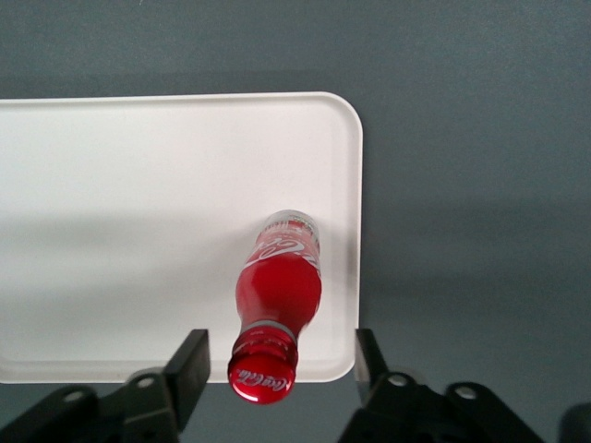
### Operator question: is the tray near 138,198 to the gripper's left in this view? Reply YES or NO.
YES

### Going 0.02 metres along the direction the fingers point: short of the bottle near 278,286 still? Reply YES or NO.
YES

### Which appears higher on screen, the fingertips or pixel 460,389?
the fingertips

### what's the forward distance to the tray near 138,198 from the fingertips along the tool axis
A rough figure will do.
~16 centimetres

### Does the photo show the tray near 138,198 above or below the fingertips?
above

